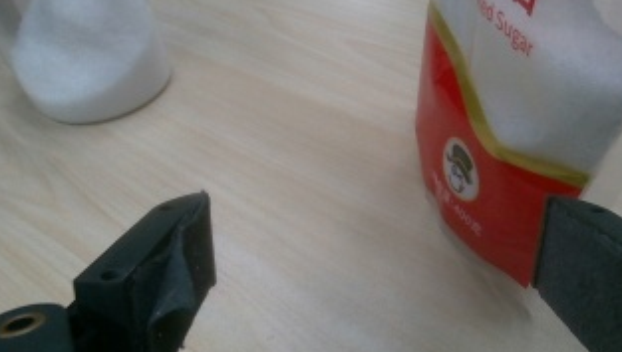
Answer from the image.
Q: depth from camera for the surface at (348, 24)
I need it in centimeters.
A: The camera is 30.4 centimeters from the surface at (348, 24).
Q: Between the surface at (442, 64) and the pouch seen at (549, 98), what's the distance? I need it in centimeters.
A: 5.3 centimeters
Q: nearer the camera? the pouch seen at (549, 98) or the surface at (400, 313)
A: The pouch seen at (549, 98) sits closer.
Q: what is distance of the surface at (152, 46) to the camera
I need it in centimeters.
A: The surface at (152, 46) sits about 24.4 centimeters away.
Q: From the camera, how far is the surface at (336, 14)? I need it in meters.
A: Somewhere near 0.317 meters.
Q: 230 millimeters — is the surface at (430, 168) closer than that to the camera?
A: Yes
